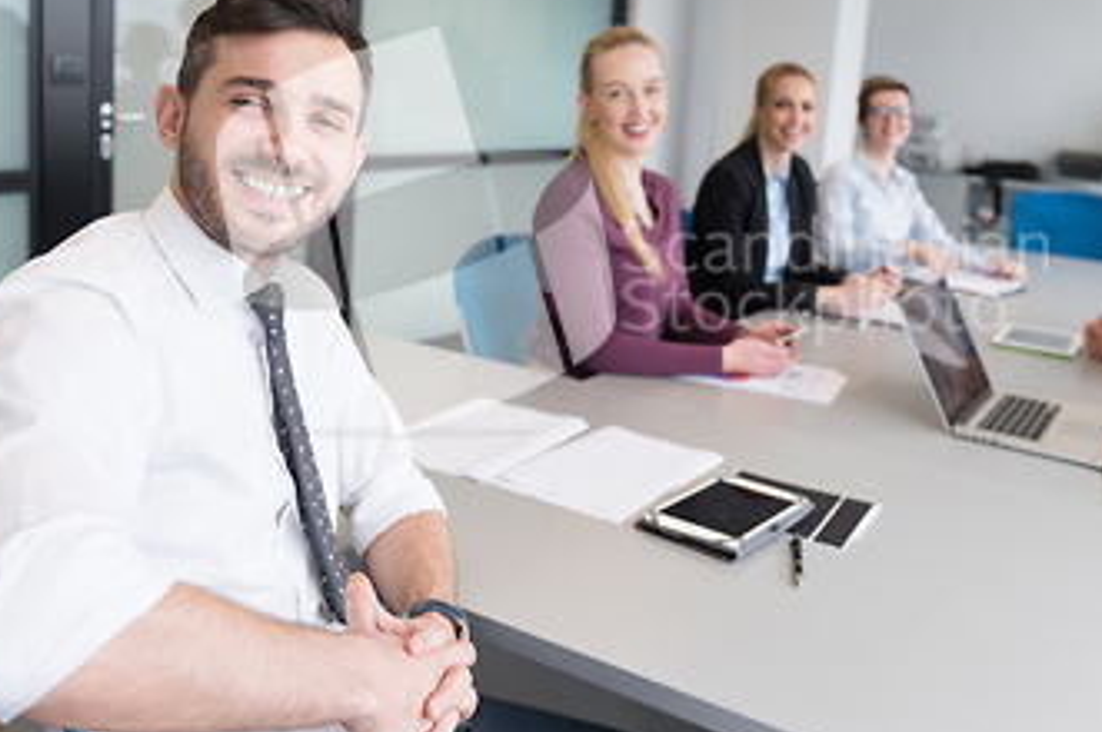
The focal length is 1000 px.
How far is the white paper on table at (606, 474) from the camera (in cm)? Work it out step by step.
Edge pixels: (490, 482), (722, 457)
True size ~ 35.2 cm
Apparent size = sqrt((722 - 490)**2 + (482 - 457)**2) = 233 px
Depth = focal length * true size / apparent size = 1000 * 35.2 / 233 = 151.1 cm
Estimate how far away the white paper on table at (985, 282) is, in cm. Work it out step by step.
Edge pixels: (946, 277), (1022, 290)
True size ~ 24.7 cm
Apparent size = sqrt((1022 - 946)**2 + (290 - 277)**2) = 77 px
Depth = focal length * true size / apparent size = 1000 * 24.7 / 77 = 320.8 cm
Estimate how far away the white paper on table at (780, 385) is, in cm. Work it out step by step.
Edge pixels: (686, 377), (832, 401)
True size ~ 30.2 cm
Apparent size = sqrt((832 - 686)**2 + (401 - 377)**2) = 148 px
Depth = focal length * true size / apparent size = 1000 * 30.2 / 148 = 204.1 cm
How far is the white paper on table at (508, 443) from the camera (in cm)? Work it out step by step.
Edge pixels: (408, 436), (587, 426)
True size ~ 29.0 cm
Apparent size = sqrt((587 - 408)**2 + (436 - 426)**2) = 179 px
Depth = focal length * true size / apparent size = 1000 * 29.0 / 179 = 162.0 cm
